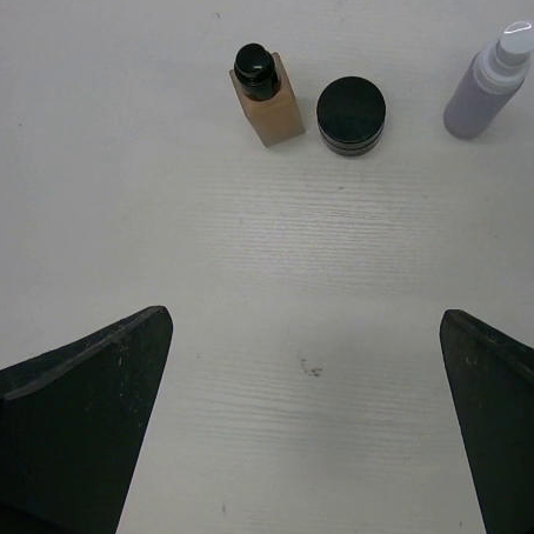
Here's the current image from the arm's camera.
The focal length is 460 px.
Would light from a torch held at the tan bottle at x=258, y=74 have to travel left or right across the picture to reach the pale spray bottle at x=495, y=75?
Right

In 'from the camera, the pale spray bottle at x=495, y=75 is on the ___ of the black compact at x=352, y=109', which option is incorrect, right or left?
Left

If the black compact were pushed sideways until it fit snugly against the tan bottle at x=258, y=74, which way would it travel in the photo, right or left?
Left

